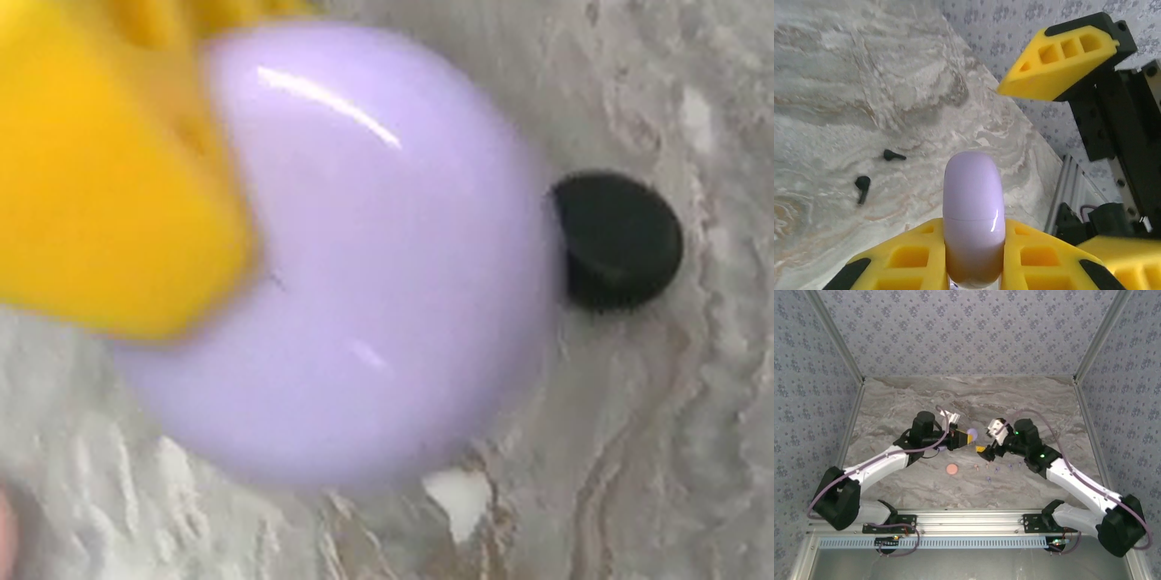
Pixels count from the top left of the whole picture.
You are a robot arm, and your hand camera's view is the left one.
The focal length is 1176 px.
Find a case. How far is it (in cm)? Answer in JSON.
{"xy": [361, 262], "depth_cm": 11.8}
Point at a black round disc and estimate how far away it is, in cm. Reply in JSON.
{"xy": [616, 238], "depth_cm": 36.8}
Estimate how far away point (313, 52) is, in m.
0.120
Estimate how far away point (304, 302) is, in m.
0.119
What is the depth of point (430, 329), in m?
0.119
